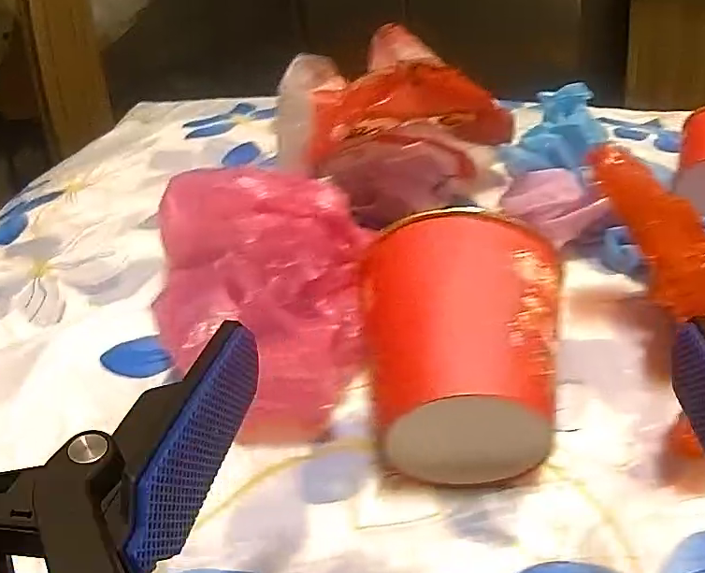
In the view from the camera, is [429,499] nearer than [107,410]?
Yes

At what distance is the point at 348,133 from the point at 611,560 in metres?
0.205

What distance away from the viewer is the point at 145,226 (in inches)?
13.58

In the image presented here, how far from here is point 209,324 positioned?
0.702ft

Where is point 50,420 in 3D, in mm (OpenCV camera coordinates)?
(-127, 60, 215)

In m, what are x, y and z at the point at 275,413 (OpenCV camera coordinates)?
(-0.030, 0.049, 0.218)

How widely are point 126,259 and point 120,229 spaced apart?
39mm

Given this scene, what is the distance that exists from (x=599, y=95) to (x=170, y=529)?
0.972m

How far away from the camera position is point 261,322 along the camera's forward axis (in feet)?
0.637

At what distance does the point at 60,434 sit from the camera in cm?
20.9

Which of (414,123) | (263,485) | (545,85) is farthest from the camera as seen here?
(545,85)

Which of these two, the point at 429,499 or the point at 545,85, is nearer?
the point at 429,499

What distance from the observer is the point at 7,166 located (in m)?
1.940

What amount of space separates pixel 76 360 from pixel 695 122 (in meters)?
0.356

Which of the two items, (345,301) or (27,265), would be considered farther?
(27,265)

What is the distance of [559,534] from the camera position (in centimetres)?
16.5

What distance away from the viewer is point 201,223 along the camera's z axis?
0.830ft

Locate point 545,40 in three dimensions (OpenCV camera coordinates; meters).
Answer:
(0.300, -0.386, 0.816)

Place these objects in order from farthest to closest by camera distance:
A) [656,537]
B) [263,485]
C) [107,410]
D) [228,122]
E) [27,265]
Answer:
[228,122]
[27,265]
[107,410]
[263,485]
[656,537]

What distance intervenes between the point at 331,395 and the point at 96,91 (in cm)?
107.1

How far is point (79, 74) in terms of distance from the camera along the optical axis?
100.0 cm

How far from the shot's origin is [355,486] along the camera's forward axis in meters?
0.188

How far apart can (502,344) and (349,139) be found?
0.444 feet
